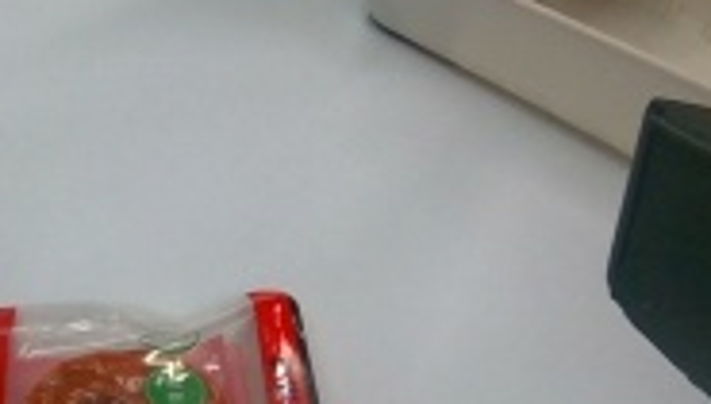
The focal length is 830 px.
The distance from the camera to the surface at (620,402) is 285 millimetres.
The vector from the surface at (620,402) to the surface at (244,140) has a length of 163 millimetres.
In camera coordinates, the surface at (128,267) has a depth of 278 millimetres.
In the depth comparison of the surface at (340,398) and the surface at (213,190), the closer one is the surface at (340,398).
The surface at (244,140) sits 338 millimetres from the camera.
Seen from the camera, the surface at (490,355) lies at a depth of 287 millimetres.
